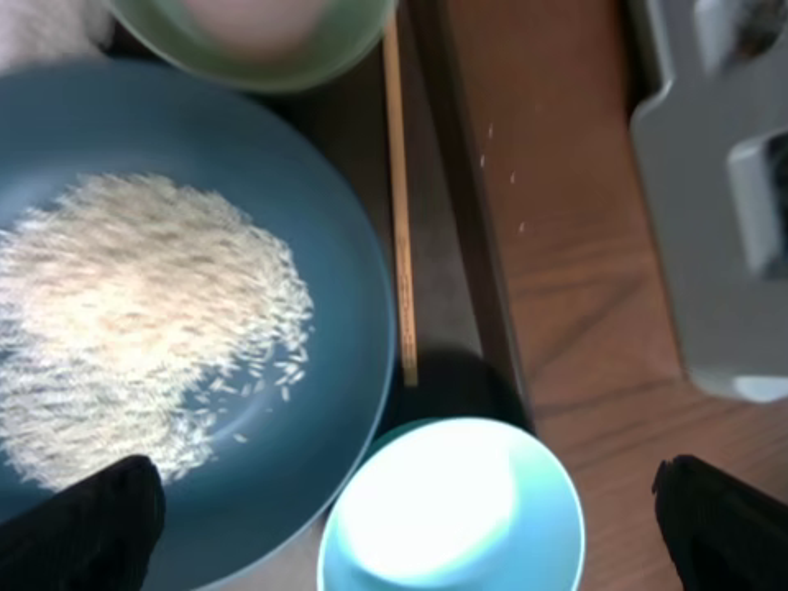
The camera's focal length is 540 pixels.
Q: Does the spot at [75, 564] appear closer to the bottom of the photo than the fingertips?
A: Yes.
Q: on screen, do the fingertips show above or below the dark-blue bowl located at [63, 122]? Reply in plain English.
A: The fingertips appear below the dark-blue bowl located at [63, 122] in the frame.
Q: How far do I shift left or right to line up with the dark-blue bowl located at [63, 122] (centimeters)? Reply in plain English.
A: That's 13.7 cm left.
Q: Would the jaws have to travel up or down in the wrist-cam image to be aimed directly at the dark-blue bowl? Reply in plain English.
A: I'd say up.
